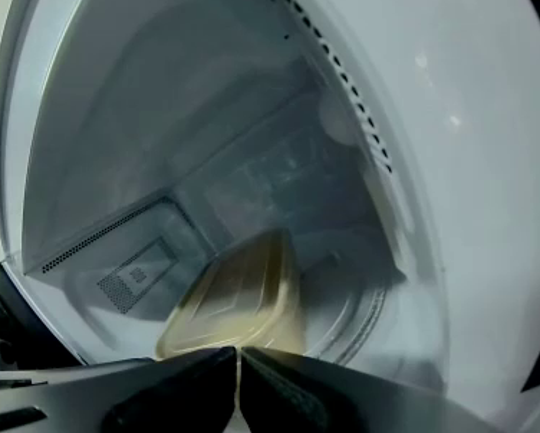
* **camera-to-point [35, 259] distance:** 132 mm
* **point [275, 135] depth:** 287 mm
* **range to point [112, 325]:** 203 mm
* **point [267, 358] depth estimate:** 83 mm
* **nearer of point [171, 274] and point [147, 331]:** Point [147, 331]
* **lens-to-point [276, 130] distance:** 283 mm
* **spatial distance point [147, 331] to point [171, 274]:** 107 mm
